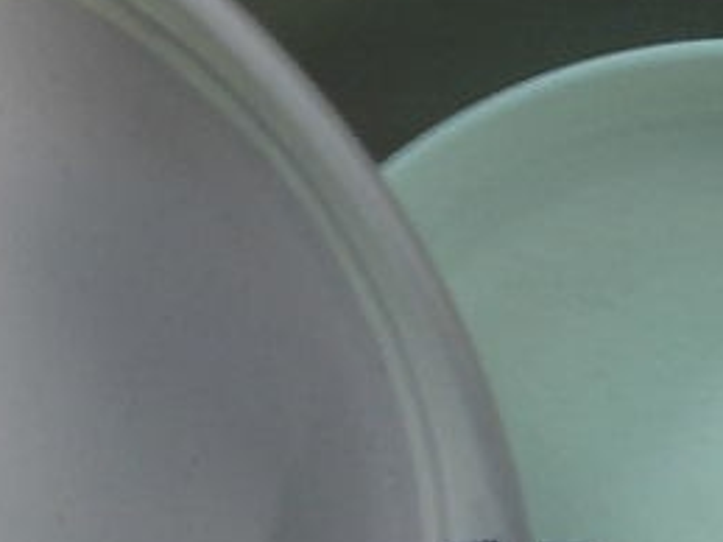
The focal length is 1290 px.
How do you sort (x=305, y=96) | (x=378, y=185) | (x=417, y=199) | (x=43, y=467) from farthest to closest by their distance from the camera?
(x=417, y=199) > (x=305, y=96) > (x=43, y=467) > (x=378, y=185)

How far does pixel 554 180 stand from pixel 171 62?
0.410 feet

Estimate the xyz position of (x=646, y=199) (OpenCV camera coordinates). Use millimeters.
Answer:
(57, -14, 256)

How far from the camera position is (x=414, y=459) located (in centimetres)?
15.0

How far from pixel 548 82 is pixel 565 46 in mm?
28

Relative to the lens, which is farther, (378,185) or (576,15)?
(576,15)

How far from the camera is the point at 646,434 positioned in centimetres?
27.1

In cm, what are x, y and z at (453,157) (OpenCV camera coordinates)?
(1.8, -2.2, 24.5)

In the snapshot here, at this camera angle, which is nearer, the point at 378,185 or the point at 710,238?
the point at 378,185

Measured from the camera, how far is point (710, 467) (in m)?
0.271

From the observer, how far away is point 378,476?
15.3 cm

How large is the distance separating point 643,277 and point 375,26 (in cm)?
7.5

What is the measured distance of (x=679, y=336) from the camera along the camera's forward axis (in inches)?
10.42

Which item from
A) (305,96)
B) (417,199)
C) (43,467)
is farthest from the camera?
(417,199)

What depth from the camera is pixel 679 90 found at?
23.7 cm

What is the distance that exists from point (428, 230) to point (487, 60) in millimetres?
38

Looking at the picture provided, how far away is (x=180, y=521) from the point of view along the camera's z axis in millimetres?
163

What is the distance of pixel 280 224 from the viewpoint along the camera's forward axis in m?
0.146

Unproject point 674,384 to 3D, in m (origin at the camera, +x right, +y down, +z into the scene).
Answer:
(0.065, 0.023, 0.267)

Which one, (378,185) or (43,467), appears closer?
(378,185)

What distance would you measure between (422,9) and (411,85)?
16mm

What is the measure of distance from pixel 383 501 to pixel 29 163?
0.057 m

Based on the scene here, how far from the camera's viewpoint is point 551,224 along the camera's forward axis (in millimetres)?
260
